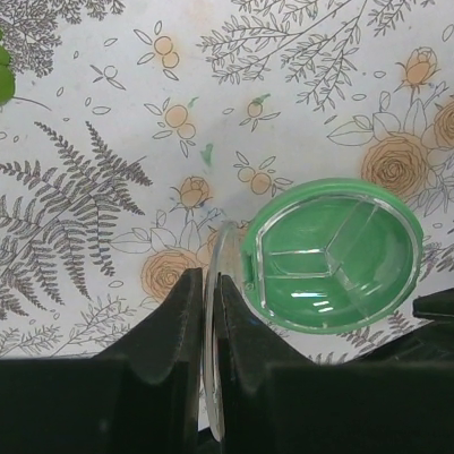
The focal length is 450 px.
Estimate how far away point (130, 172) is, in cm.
25.4
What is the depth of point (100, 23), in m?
0.227
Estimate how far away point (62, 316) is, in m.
0.285
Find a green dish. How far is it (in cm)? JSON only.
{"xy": [331, 251], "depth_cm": 19.0}
